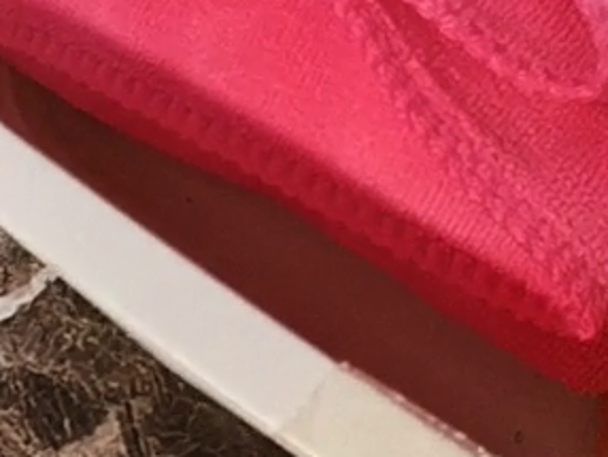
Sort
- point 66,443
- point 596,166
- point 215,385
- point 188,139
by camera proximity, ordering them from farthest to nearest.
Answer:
point 66,443
point 188,139
point 596,166
point 215,385

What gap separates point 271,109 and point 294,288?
4.9 centimetres

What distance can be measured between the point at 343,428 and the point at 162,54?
0.071m

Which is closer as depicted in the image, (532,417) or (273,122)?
(273,122)

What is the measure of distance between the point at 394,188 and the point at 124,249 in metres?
0.043

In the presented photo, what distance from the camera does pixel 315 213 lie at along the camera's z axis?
0.109 m

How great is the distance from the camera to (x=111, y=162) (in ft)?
0.509

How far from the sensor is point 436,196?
9.6 cm

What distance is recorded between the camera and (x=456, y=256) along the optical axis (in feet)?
0.319

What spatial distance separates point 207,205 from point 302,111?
0.178 ft

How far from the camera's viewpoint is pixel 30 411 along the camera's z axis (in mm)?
142

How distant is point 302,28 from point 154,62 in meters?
0.026

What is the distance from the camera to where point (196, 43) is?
0.356 feet

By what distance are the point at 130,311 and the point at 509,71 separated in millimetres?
54

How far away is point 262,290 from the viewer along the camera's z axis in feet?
0.474

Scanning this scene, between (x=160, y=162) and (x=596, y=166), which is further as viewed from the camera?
(x=160, y=162)

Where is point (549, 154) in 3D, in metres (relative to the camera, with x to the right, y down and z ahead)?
(0.032, -0.010, 0.091)

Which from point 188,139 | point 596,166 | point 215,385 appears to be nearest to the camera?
point 215,385

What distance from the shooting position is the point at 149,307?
0.216 feet

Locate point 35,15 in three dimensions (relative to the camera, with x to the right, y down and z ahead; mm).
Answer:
(-45, -37, 116)

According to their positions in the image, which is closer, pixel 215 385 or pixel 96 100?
pixel 215 385

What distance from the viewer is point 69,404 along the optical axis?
14.2 cm

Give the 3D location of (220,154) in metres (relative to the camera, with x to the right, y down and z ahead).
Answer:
(-0.013, -0.011, 0.111)
